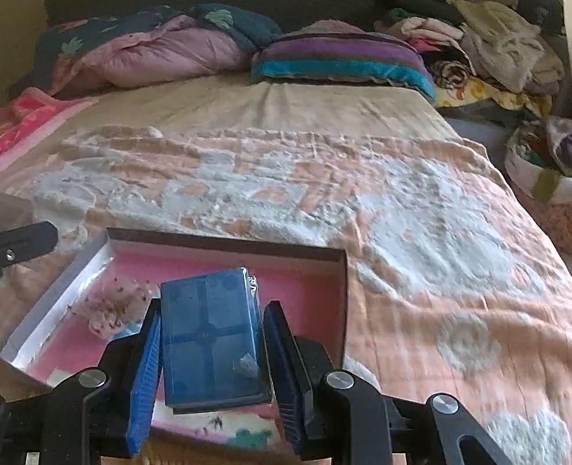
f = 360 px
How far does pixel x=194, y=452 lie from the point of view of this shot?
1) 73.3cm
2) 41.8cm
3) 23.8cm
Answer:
3
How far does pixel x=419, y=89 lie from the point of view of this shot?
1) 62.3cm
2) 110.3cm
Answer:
2
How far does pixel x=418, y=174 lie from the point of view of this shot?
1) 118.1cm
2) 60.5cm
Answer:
2
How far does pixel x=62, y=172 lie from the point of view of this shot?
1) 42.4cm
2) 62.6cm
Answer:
2
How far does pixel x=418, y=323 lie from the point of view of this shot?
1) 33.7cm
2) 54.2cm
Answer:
1
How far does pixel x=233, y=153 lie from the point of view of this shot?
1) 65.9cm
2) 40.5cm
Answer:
1
